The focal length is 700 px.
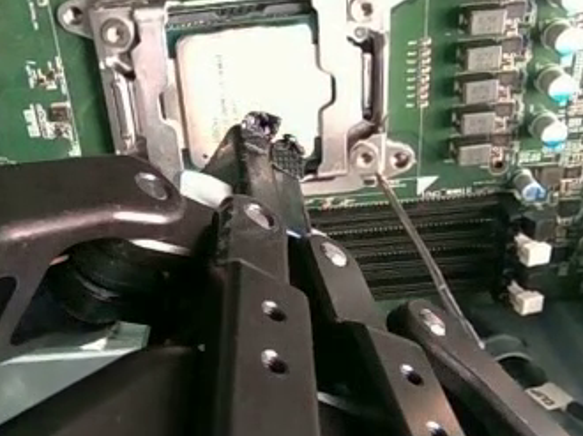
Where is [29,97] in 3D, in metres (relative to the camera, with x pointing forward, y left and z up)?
(0.204, 0.080, 0.037)

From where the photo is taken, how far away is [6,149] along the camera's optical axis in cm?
21.2

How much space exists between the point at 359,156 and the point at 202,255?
114mm

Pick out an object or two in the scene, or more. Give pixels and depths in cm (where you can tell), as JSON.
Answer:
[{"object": "thin wire locking lever", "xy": [414, 239]}, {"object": "cpu cover", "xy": [121, 73], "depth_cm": 19.9}]

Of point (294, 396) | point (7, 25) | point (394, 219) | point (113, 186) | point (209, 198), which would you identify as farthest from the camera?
point (394, 219)

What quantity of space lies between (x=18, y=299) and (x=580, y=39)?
0.175m

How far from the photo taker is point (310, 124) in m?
0.211

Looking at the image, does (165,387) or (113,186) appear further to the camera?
(113,186)

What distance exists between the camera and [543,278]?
24.0cm

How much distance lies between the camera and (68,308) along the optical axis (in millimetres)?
104

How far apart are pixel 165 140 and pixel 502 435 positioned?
0.135 meters

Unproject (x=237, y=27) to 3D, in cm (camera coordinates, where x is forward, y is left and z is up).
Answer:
(19.4, 1.5, 5.3)

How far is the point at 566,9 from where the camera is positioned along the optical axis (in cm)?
20.1

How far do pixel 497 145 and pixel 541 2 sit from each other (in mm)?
45

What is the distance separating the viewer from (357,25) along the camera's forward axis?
7.85 inches

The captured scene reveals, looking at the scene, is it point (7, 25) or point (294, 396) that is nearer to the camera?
point (294, 396)

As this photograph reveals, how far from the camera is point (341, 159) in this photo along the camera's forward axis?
21.8 centimetres

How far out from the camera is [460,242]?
24.7 cm
